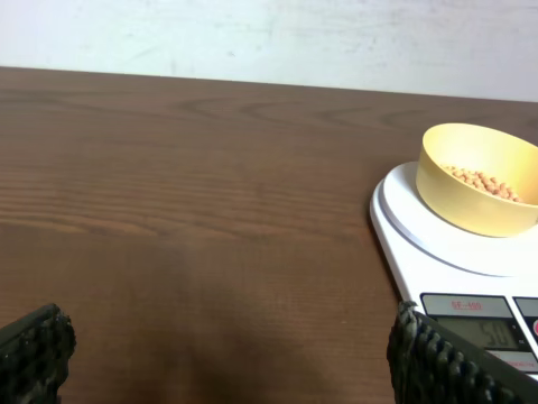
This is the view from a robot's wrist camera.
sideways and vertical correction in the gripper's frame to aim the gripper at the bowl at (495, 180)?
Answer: Aligning the claw with the bowl at (495, 180) in gripper coordinates takes 24.7cm to the right and 5.9cm down.
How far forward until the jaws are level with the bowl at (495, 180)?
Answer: 24.6cm more.
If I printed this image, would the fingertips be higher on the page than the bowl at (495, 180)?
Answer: No.
